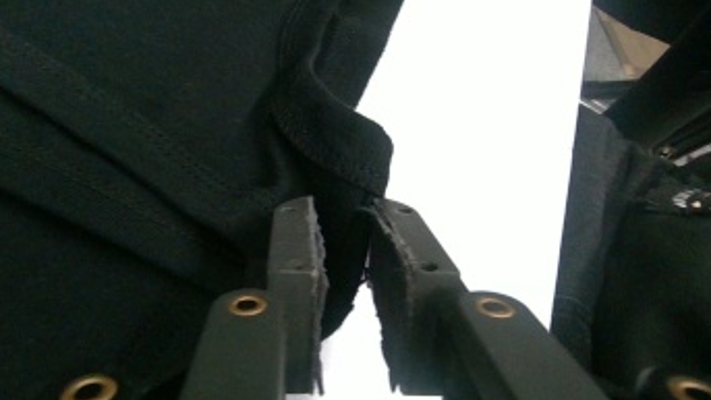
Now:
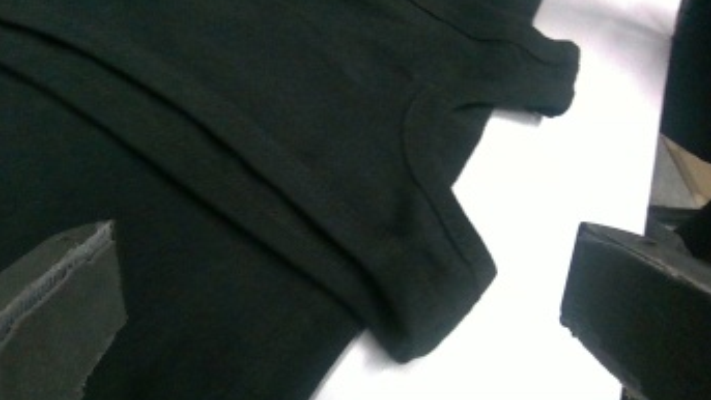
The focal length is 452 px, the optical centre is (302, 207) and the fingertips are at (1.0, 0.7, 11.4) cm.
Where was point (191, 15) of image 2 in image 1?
out of view
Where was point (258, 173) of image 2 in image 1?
[81, 139]
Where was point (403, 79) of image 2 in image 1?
out of view
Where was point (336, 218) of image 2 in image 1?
[196, 188]
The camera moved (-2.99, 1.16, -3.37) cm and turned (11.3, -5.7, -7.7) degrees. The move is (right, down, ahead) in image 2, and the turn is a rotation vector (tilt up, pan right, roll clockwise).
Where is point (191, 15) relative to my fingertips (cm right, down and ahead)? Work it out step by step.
Match in image 1: out of view, so can't triangulate
Estimated depth ≈ 20.0 cm
Right of the camera = (x − centre x) × depth ÷ focal length = (191 − 302) × 20.0 ÷ 452 = -4.9 cm
Down from the camera = (y − centre y) × depth ÷ focal length = (15 − 207) × 20.0 ÷ 452 = -8.5 cm
From the fingertips = (right, down, depth) − fingertips = (-4.9, -8.5, 20.0) − (1.0, 0.7, 11.4) = (-5.9, -9.2, 8.6) cm
Would the fingertips close on that exact spot? no
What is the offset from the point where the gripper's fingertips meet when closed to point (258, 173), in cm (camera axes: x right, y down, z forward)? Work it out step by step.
Match in image 1: (81, 139)
Lens distortion: small
Corrected for the turn = (81, 139) rotated by (-11.3, 5.7, 7.7) degrees = (142, 205)
Shift in x = 142 − 258 = -116 px
Pixels from centre = 142 − 302 = -160 px
Depth = (focal length × move right − pixels from centre × move ahead) ÷ shift = (452 × (-2.99) − (-160) × (-3.37)) ÷ (-116) = (-1351.48 − 539.2) ÷ (-116) = -1890.68 ÷ (-116) = 16.3 cm
Right of the camera = (x − centre x) × depth ÷ focal length = (258 − 302) × 16.3 ÷ 452 = -1.6 cm
Down from the camera = (y − centre y) × depth ÷ focal length = (173 − 207) × 16.3 ÷ 452 = -1.2 cm
From the fingertips = (right, down, depth) − fingertips = (-1.6, -1.2, 16.3) − (1.0, 0.7, 11.4) = (-2.6, -1.9, 4.9) cm
Would the fingertips close on that exact spot? no
